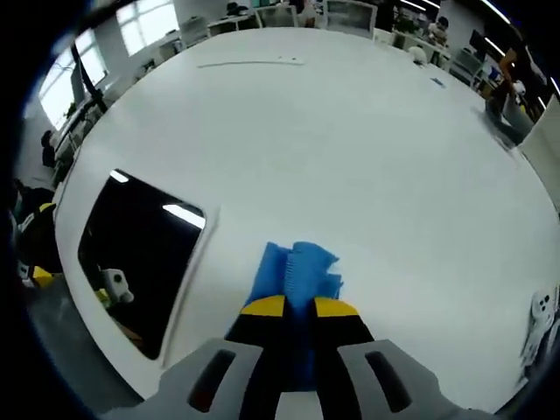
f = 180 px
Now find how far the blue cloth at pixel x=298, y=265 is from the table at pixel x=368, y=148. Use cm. 14.8 cm
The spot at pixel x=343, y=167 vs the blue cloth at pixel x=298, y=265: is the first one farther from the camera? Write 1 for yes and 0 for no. 1
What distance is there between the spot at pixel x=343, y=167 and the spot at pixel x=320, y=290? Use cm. 11.5 cm
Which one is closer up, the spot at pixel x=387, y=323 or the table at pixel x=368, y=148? The spot at pixel x=387, y=323
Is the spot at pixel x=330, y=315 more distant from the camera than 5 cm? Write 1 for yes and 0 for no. 1
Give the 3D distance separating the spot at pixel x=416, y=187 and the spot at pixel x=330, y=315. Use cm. 15.6 cm
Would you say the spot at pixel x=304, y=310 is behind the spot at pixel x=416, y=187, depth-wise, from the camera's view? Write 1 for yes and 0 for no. 0
